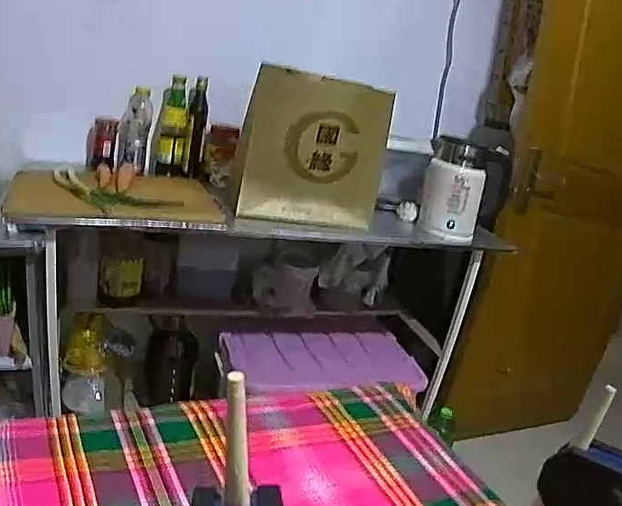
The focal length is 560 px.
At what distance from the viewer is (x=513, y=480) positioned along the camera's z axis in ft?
5.203

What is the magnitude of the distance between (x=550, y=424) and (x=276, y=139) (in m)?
1.600

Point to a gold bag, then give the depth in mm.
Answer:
(316, 157), 1105 mm

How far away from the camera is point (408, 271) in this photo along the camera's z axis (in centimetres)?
167.8

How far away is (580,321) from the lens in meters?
1.786

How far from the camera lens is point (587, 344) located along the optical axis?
1870 mm

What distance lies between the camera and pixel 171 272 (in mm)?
1408

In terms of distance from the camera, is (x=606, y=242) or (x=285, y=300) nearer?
(x=285, y=300)

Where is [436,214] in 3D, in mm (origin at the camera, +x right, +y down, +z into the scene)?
(295, -97, 1293)

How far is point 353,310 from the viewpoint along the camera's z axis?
5.222 feet

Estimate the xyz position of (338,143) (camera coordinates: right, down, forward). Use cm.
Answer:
(5.8, -22.0, 110.6)

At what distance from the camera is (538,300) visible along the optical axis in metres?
1.615

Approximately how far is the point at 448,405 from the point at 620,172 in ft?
3.084

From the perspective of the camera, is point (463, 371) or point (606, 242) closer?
point (463, 371)

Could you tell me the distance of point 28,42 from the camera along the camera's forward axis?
1.184 m

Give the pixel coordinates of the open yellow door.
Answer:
(612, 143)

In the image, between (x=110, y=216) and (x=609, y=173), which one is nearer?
(x=110, y=216)

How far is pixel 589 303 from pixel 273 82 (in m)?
1.355

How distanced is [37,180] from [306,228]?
1.924 feet
